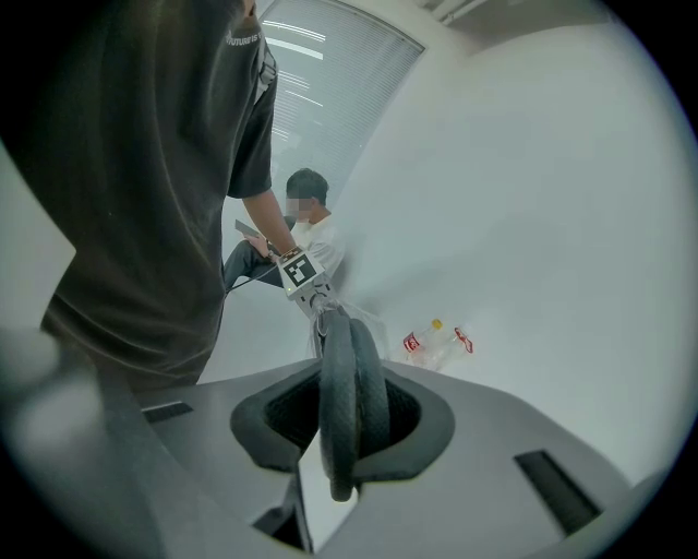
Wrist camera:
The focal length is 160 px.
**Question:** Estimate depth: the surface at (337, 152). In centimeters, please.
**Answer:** 97.1 centimeters from the camera.

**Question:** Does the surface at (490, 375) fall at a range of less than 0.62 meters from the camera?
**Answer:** yes

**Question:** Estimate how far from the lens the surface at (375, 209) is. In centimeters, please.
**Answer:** Somewhere near 94.5 centimeters.

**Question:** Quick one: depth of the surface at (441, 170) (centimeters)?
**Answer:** That's 54.1 centimeters.

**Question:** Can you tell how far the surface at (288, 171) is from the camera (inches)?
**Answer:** Its depth is about 40.5 inches.

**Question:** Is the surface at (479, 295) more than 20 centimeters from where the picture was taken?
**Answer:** yes

